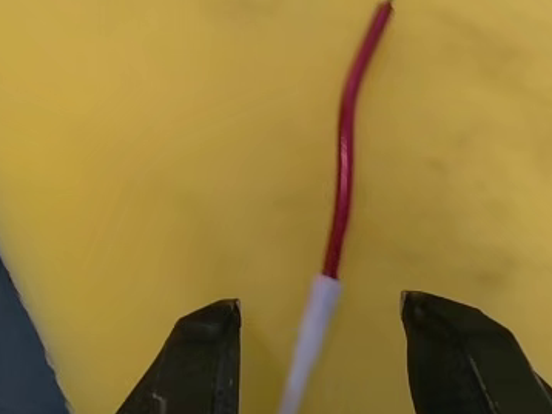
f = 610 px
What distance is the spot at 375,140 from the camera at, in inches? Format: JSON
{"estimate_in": 4.5}
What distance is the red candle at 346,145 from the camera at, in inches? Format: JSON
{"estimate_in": 4.5}
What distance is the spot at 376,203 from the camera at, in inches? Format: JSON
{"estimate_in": 4.4}
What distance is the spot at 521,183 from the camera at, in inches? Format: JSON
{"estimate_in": 4.6}
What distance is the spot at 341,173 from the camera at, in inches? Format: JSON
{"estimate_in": 4.4}
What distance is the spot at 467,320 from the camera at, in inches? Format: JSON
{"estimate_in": 3.2}
